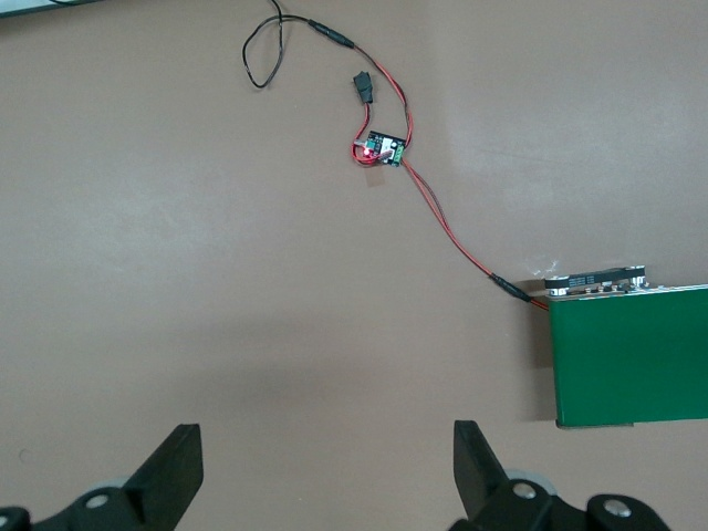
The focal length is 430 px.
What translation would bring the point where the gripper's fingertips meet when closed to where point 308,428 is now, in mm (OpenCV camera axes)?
(-60, 162, 441)

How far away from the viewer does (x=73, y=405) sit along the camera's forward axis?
0.644 m

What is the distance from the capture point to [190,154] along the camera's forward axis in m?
0.593

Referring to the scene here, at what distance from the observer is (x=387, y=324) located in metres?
0.581

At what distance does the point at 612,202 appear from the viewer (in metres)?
0.537

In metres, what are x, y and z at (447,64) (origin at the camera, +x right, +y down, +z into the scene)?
(0.115, -0.264, 0.546)

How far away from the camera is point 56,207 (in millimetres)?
622

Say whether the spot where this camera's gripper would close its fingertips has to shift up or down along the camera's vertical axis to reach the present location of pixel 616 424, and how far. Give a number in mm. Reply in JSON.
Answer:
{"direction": "down", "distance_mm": 114}

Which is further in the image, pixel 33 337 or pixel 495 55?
pixel 33 337

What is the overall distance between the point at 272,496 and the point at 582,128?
654mm

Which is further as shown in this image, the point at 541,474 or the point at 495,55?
the point at 541,474

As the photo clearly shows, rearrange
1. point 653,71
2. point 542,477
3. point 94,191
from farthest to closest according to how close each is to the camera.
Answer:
point 94,191, point 542,477, point 653,71

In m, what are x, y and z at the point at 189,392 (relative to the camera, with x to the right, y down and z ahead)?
(-0.244, 0.177, 0.621)

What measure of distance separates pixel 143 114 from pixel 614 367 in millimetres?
688

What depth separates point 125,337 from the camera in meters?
0.626

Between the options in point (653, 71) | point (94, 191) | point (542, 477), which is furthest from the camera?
point (94, 191)

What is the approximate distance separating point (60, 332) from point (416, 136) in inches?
23.32

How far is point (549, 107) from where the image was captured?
0.537 meters

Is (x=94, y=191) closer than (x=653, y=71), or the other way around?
(x=653, y=71)

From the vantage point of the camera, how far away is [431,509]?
595 mm

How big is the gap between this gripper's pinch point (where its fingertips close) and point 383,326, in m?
0.420

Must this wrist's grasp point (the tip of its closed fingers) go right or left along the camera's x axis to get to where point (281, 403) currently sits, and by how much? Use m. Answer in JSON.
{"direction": "left", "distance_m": 0.097}

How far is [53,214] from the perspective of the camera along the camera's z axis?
0.623 meters

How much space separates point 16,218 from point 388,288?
1.838 feet

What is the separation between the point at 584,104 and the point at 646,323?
0.905 ft

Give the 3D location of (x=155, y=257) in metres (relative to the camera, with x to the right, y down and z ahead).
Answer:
(-0.289, -0.019, 0.610)

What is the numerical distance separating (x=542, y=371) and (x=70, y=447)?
0.704m
